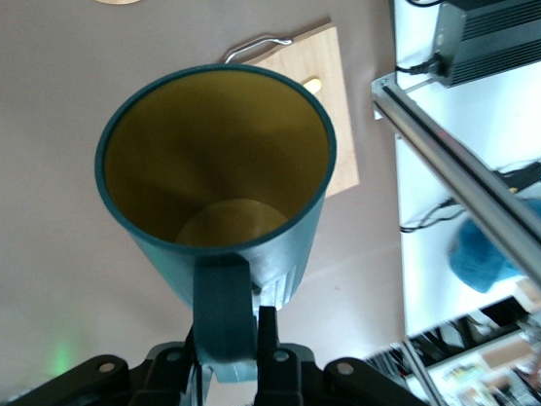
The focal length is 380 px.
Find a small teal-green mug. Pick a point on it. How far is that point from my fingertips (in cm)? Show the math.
Where the fingertips would meet: at (236, 341), depth ≈ 16.4 cm
Small teal-green mug: at (214, 161), depth ≈ 16.1 cm
Ahead = object depth - fingertip depth = 16.1 - 16.4 = -0.3 cm
Right of the fingertips ≈ -0.9 cm
Down from the fingertips ≈ -7.8 cm
Total distance = sqrt(ahead^2 + right^2 + down^2) = sqrt((-0.3)^2 + (-0.9)^2 + (-7.8)^2) = 7.9 cm
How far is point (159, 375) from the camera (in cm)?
10.6
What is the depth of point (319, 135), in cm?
12.4
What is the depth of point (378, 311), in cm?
124.8
